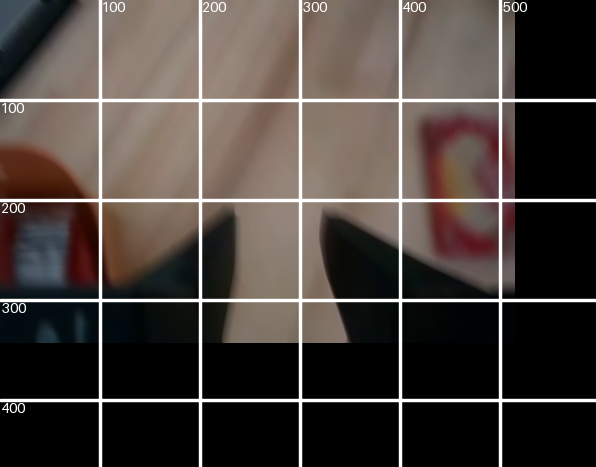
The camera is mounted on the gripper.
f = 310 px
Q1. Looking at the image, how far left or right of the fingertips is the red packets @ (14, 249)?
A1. left 196 millimeters

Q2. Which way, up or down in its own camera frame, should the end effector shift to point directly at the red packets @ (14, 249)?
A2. down

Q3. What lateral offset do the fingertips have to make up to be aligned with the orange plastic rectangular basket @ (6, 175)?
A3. left 206 millimeters

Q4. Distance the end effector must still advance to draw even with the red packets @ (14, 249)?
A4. 103 millimeters

